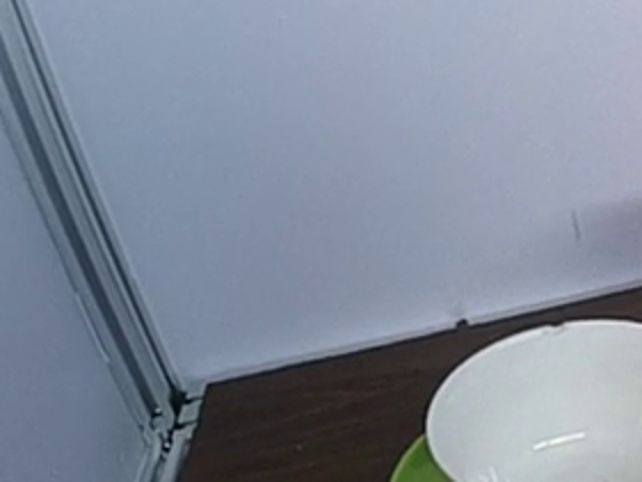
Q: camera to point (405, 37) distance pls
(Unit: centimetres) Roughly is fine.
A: 46
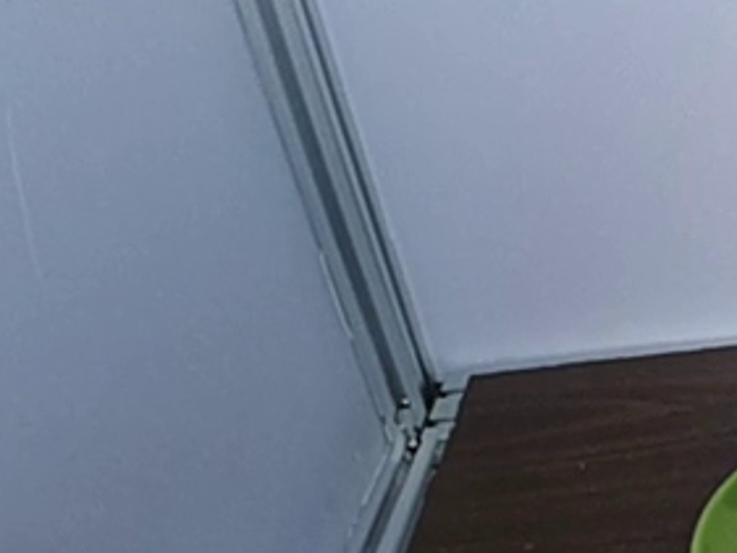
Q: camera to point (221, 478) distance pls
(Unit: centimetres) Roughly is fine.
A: 36
